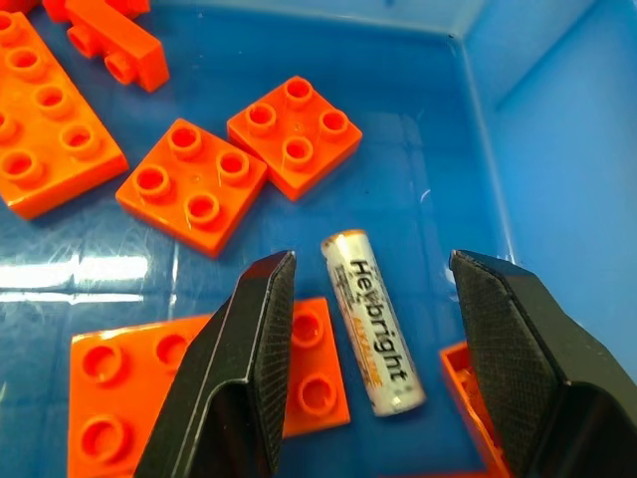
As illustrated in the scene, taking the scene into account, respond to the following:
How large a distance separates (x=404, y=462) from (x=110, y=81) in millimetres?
150

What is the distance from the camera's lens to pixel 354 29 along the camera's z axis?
16.2 cm

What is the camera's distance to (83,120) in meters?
0.114

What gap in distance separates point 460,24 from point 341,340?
5.46 inches

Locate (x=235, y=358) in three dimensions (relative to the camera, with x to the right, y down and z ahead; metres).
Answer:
(-0.013, 0.019, 0.064)

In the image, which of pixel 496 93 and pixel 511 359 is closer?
pixel 511 359

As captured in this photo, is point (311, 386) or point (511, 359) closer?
point (511, 359)

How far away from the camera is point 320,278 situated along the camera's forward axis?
119 mm

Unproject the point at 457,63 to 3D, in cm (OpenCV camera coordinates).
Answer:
(6.1, -7.4, 16.5)

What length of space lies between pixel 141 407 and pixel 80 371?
1.7cm

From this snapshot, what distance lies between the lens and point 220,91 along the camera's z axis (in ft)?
0.464

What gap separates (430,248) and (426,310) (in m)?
0.021

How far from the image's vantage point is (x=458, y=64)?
0.542 feet

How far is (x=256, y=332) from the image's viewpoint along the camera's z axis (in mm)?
68

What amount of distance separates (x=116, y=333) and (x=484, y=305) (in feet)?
0.281

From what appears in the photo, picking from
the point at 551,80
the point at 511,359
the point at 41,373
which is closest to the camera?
the point at 511,359

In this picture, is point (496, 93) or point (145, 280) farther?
point (496, 93)

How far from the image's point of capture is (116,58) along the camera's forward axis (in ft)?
0.413

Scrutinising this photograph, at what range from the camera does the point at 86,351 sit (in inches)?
3.59

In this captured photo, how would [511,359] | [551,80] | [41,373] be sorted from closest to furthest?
[511,359] → [41,373] → [551,80]

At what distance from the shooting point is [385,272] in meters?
0.123

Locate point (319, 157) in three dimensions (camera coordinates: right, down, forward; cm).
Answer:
(0.2, -2.6, 12.6)
